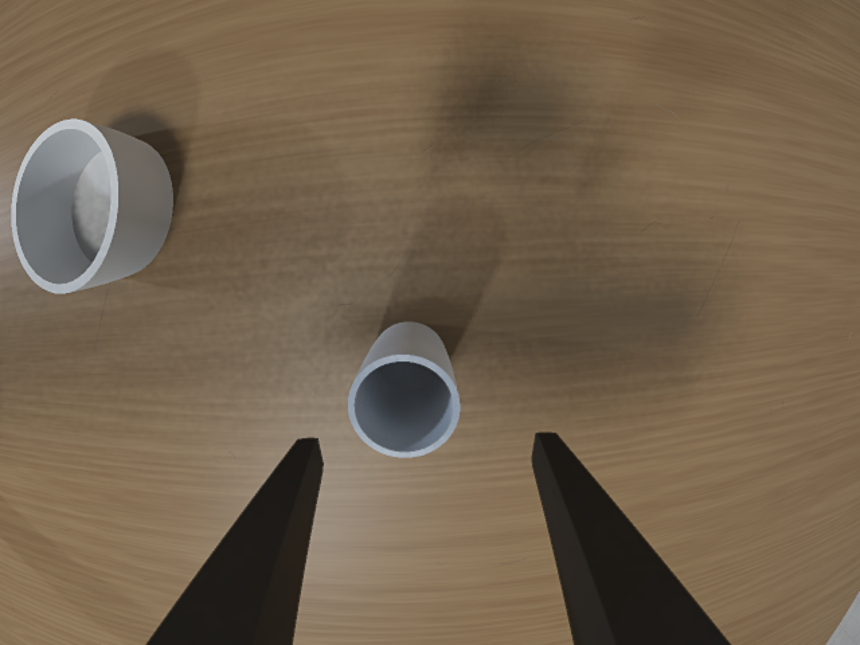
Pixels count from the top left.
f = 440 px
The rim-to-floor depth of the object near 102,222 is 34 millimetres.
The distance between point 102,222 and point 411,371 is 145 millimetres.
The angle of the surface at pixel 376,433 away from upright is 1 deg.
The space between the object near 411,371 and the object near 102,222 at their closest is 93 millimetres.
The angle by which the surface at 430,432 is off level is 90 deg.
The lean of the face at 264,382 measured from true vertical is 90 deg.
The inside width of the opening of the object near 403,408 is 27 millimetres.
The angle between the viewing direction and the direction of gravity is 12 deg.
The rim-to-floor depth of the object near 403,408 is 46 millimetres.
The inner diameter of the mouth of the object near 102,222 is 56 millimetres.
